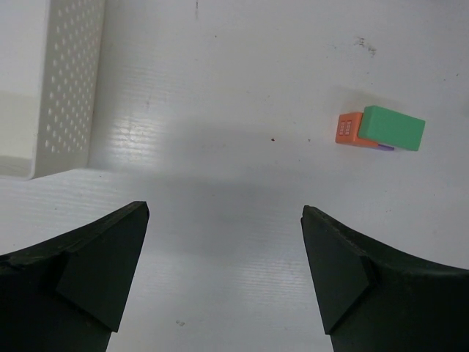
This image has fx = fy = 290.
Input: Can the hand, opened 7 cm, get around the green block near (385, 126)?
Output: yes
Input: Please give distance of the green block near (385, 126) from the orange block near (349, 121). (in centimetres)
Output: 3.3 cm
